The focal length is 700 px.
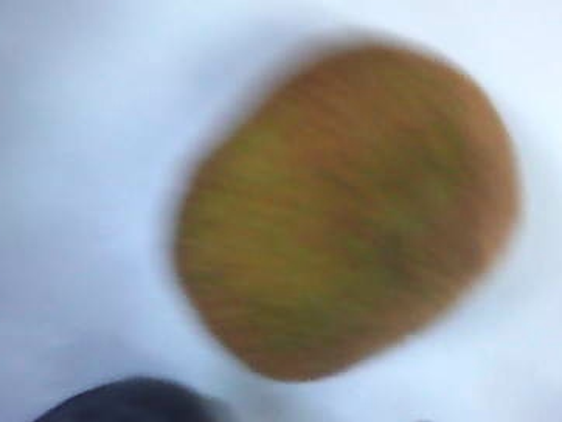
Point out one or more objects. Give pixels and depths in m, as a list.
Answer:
- kiwifruit (350, 211): 0.119 m

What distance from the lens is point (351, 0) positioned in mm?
169

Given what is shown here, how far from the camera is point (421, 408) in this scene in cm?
16.2

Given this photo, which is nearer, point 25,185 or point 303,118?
point 303,118

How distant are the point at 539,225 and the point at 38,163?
126 millimetres

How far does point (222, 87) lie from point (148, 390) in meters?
0.075

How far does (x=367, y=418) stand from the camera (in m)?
0.164

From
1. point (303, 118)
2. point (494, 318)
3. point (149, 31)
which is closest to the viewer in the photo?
point (303, 118)

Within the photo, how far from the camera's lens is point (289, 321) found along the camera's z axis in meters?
0.124

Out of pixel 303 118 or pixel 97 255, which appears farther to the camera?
pixel 97 255

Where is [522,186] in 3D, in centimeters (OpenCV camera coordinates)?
(5.4, -0.5, 15.9)

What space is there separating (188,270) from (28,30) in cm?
10.2

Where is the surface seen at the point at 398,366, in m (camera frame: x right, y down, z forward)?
(0.026, 0.035, 0.163)

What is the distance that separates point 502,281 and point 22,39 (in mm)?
139

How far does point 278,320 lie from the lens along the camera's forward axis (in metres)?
0.124

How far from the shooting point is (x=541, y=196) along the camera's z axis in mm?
157

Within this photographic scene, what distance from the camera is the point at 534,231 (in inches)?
6.20

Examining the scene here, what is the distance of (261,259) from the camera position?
0.121 m
